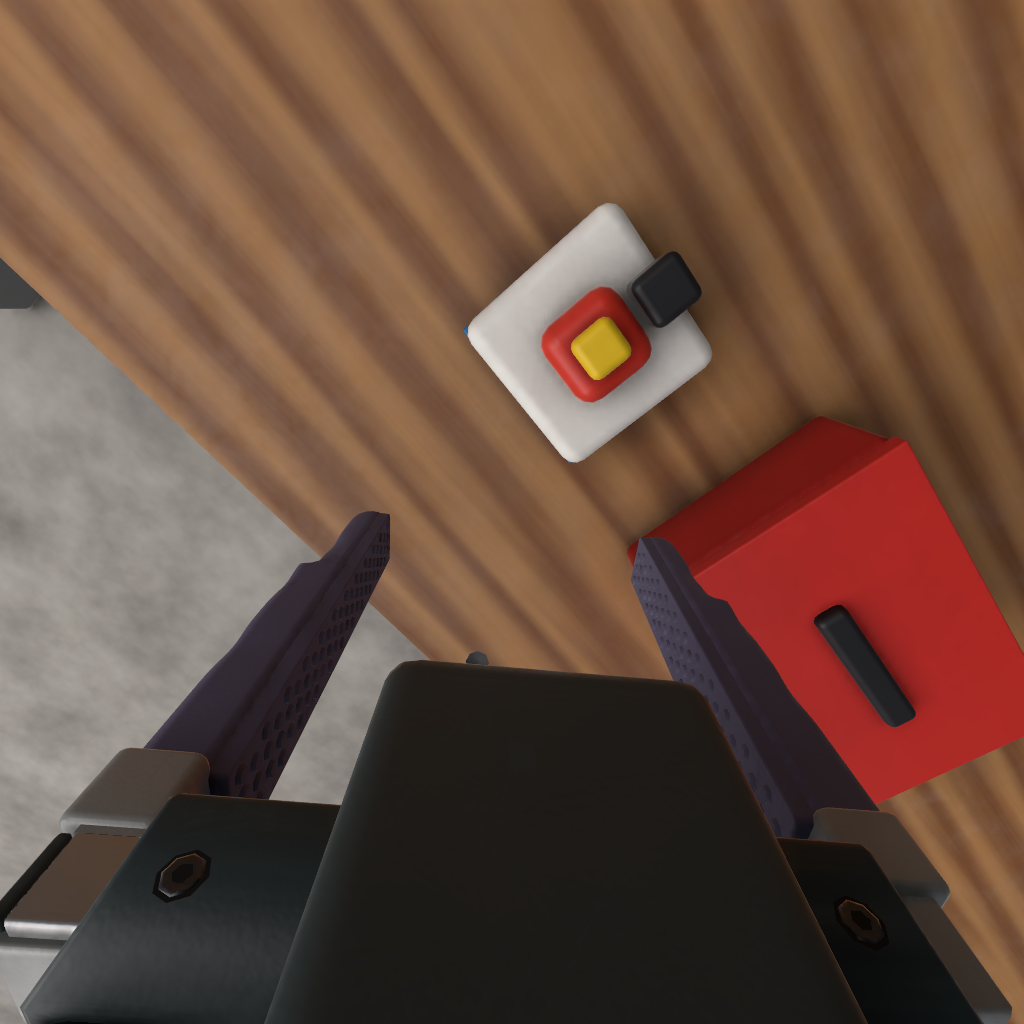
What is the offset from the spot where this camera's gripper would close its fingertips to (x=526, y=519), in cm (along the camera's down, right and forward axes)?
(-0.5, 1.3, 29.2)

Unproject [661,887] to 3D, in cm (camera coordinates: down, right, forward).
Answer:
(2.3, 0.9, 3.1)

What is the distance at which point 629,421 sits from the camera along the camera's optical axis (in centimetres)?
37.0

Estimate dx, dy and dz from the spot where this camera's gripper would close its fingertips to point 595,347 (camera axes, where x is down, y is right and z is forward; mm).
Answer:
(-111, 50, 139)

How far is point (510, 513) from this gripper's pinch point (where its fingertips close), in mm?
290

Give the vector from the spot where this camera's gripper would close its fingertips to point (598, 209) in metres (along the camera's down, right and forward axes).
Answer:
(-0.204, 0.055, 0.155)

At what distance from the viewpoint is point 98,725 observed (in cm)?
164.4

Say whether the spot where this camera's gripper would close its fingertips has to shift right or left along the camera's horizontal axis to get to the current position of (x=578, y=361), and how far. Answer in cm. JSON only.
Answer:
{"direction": "right", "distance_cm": 4.2}

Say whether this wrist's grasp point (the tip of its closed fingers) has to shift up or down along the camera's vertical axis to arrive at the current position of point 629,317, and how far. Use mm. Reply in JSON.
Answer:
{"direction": "up", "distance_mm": 133}

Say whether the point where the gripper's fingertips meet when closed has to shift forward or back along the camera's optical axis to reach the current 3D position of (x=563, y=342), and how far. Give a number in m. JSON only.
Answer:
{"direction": "forward", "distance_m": 0.151}

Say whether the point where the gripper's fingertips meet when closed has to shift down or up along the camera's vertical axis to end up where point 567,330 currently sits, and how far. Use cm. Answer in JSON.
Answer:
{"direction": "up", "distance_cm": 12.5}

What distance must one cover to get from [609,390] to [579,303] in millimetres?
58

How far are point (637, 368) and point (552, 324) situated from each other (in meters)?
0.062

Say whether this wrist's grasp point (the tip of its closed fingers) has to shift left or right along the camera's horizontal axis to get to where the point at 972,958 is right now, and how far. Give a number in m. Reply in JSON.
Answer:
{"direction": "right", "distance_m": 0.053}

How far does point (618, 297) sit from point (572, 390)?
2.47 inches

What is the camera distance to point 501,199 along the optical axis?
0.368 m

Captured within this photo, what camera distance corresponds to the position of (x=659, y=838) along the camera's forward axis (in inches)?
1.34

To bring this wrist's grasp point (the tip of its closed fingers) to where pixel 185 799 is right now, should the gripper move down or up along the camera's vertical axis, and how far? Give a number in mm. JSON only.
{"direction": "down", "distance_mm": 20}

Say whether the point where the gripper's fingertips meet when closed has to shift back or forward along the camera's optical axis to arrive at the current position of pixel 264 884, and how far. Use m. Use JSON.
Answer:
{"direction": "back", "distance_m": 0.119}

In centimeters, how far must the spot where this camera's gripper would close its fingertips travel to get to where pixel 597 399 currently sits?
19.9
